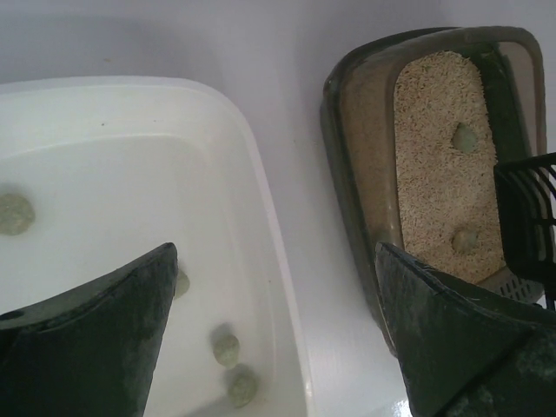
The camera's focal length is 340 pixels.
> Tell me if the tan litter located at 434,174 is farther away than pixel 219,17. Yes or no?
yes
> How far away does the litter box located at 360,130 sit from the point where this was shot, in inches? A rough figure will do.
12 in from the camera.
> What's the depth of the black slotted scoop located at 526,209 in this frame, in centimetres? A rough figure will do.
31 cm, roughly.
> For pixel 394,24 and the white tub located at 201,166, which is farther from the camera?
I'd go with pixel 394,24.
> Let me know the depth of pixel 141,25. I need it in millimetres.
318 mm, roughly.
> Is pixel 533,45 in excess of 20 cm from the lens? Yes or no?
yes
